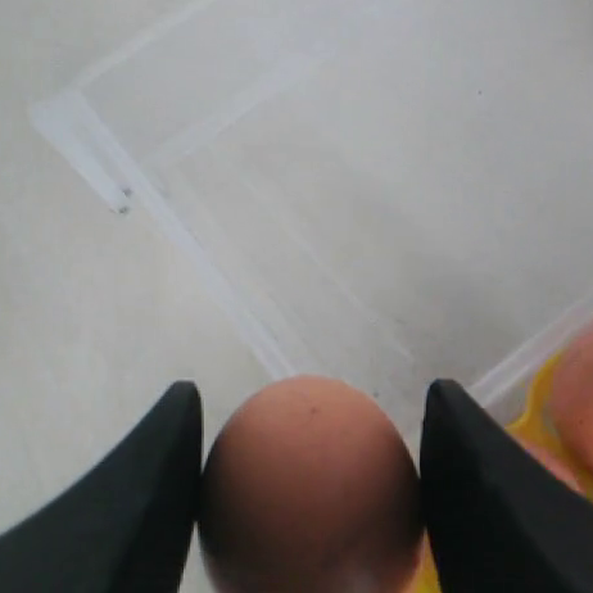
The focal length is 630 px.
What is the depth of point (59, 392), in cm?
29.4
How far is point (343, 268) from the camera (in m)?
0.28
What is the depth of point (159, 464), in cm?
9.0
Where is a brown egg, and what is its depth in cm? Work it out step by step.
Position in the image: (309, 510)
Opposite edges: (203, 484), (417, 484)
Span in pixels = 417 - 203 = 214 px
Actual span ≈ 3.6 cm
Depth = focal length × actual span / span in pixels = 630 × 3.6 / 214 = 10.6 cm
